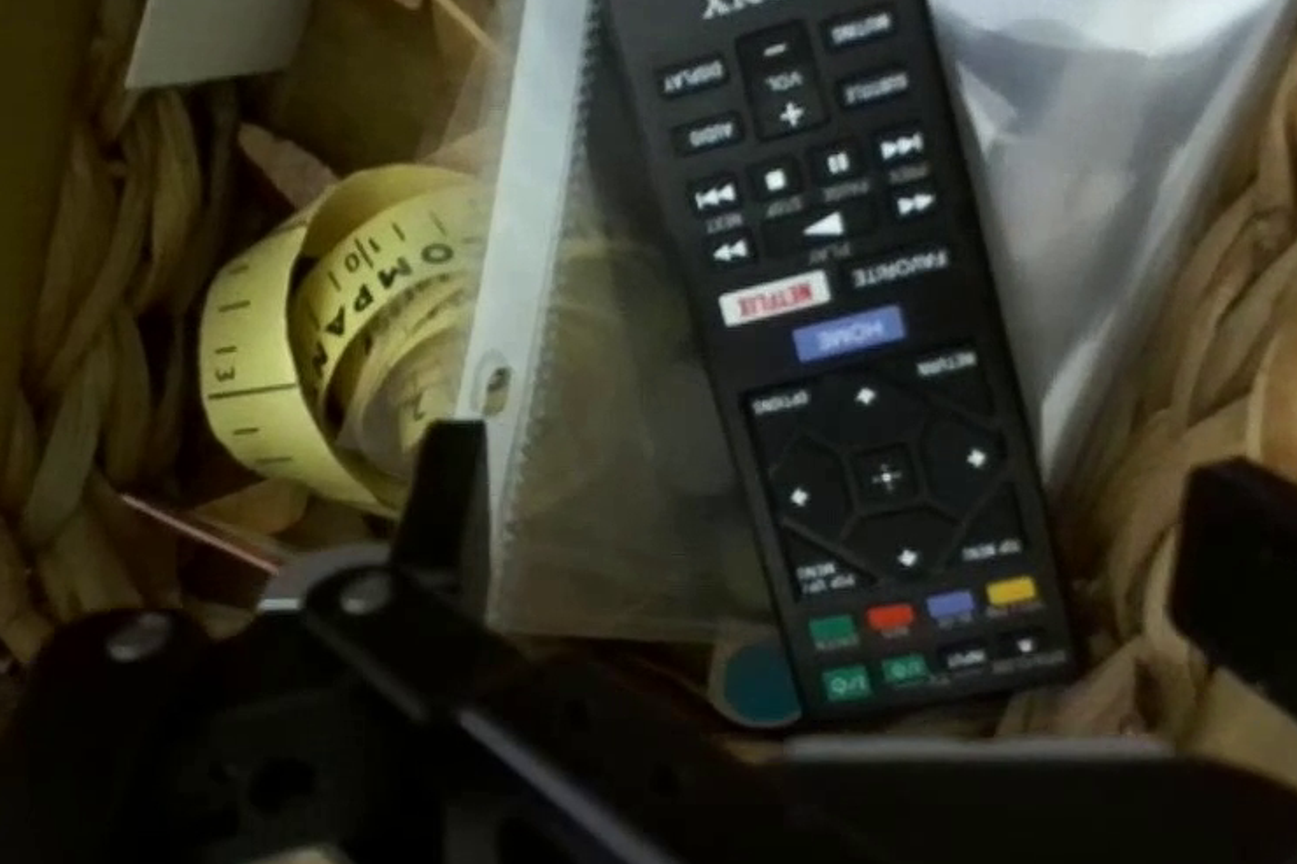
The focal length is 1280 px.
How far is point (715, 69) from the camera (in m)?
0.18
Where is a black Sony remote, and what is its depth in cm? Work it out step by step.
Location: (850, 270)
Edges: (700, 331), (988, 261)
Size in pixels = √((988 − 700)² + (331 − 261)²) = 296 px
True size ≈ 4.2 cm
Distance = focal length × true size / size in pixels = 1280 × 4.2 / 296 = 18.2 cm
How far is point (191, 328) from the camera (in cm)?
21.1
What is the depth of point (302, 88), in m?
0.22
